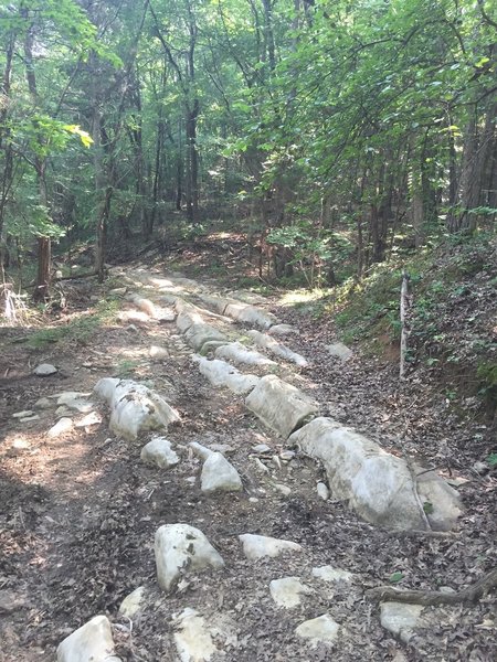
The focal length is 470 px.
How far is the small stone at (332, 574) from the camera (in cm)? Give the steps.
Edges: (312, 568), (352, 581)
Physical size ~ 29.2 cm
Size in pixels = sqrt((352 - 312)**2 + (581 - 568)**2) = 42 px
Distance from the camera = focal length * physical size / size in pixels = 470 * 29.2 / 42 = 326.8 cm
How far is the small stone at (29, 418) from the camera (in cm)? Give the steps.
Edges: (19, 421), (39, 416)
Physical size ~ 27.3 cm
Size in pixels = sqrt((39 - 19)**2 + (421 - 416)**2) = 21 px
Distance from the camera = focal length * physical size / size in pixels = 470 * 27.3 / 21 = 611.0 cm
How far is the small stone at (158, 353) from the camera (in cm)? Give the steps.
Edges: (148, 350), (168, 355)
Physical size ~ 39.3 cm
Size in pixels = sqrt((168 - 148)**2 + (355 - 350)**2) = 21 px
Distance from the camera = focal length * physical size / size in pixels = 470 * 39.3 / 21 = 879.6 cm
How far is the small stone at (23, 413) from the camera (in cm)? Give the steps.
Edges: (12, 417), (34, 411)
Physical size ~ 30.3 cm
Size in pixels = sqrt((34 - 12)**2 + (417 - 411)**2) = 23 px
Distance from the camera = focal length * physical size / size in pixels = 470 * 30.3 / 23 = 619.2 cm
